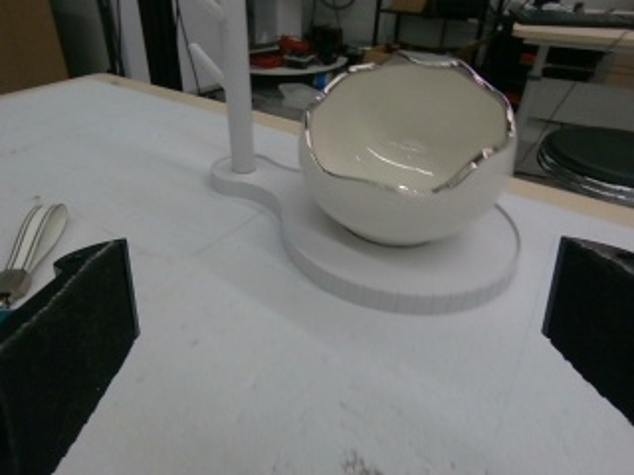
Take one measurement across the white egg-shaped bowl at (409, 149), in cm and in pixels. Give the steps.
True size ≈ 12.3 cm
Edges: (300, 148), (516, 148)
Apparent size = 516 - 300 = 216 px
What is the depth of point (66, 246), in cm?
30.1
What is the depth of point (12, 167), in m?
0.406
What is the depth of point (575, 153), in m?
0.956
